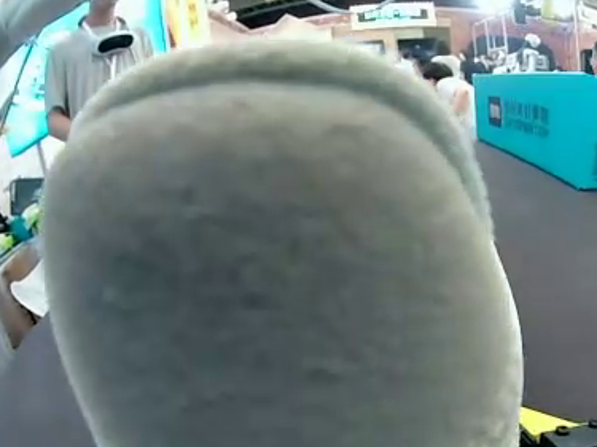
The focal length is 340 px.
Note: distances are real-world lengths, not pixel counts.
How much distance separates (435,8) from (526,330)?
607.3 centimetres

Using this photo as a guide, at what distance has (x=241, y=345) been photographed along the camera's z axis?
0.124ft

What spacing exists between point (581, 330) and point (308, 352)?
0.168 m

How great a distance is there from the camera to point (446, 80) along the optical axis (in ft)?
6.935

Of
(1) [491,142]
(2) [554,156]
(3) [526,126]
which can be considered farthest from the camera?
(1) [491,142]

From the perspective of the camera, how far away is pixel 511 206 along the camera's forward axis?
0.278 m

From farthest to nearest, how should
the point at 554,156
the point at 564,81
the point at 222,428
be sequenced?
the point at 554,156 > the point at 564,81 > the point at 222,428

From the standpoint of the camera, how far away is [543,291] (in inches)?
6.13

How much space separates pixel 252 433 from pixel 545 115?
474 millimetres

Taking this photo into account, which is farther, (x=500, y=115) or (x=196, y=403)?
(x=500, y=115)

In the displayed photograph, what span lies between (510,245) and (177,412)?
0.246m

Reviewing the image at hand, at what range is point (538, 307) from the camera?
145 millimetres

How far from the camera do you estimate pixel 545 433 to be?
0.051 m

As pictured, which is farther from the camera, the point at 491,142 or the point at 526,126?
the point at 491,142

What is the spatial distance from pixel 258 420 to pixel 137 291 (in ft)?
0.073

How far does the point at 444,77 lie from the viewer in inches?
85.09

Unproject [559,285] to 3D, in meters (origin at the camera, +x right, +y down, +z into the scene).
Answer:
(0.157, 0.032, 0.156)

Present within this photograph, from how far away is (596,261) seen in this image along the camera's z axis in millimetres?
166

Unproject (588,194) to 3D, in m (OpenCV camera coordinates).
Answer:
(0.313, -0.050, 0.270)

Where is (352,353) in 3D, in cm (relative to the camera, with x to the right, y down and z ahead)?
(0.6, 1.5, 3.7)

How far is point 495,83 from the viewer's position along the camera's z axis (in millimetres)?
474

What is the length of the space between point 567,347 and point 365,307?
0.148m

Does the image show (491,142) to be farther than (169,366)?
Yes
